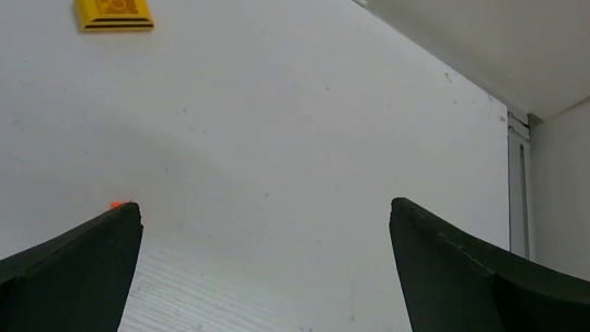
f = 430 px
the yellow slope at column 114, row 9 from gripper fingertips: 0.29 m
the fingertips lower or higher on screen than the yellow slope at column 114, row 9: lower
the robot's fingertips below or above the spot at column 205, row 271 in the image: above
